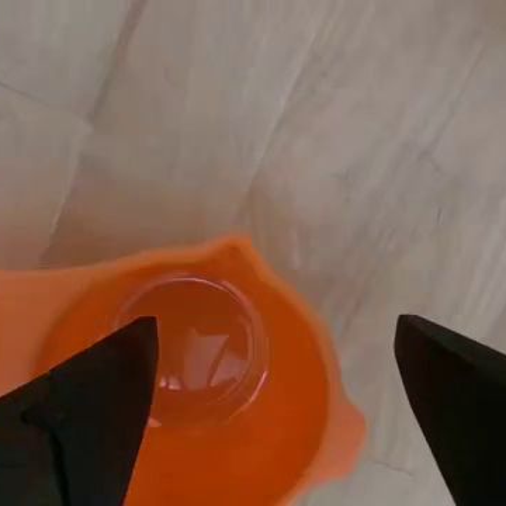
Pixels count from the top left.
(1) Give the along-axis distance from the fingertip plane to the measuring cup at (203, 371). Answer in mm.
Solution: 21 mm
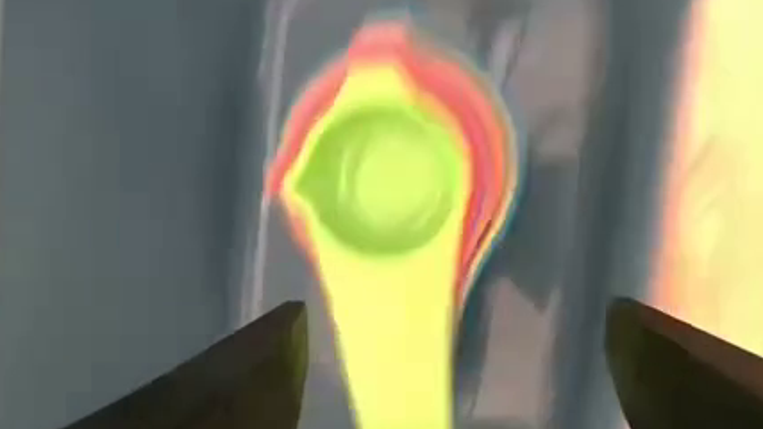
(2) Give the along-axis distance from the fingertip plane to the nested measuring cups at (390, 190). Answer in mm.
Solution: 63 mm
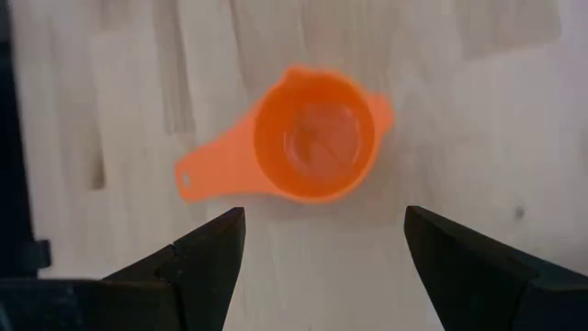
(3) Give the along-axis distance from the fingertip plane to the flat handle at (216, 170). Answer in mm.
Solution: 73 mm
